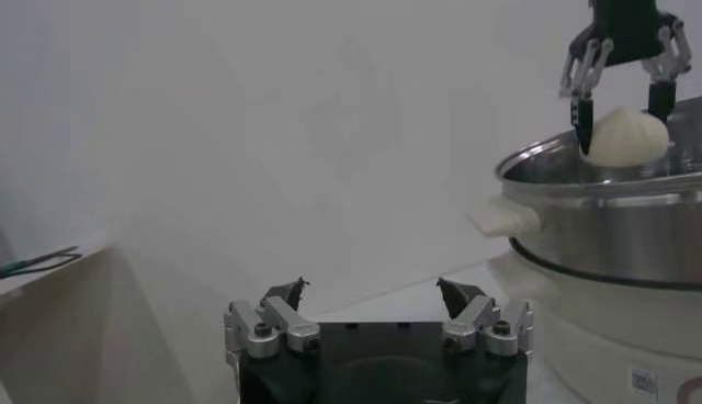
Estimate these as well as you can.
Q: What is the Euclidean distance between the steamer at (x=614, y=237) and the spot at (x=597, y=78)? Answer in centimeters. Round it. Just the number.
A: 17
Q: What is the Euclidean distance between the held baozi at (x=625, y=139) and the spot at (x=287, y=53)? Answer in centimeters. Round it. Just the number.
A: 48
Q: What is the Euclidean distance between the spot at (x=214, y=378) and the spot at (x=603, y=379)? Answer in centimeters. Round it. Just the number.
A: 66
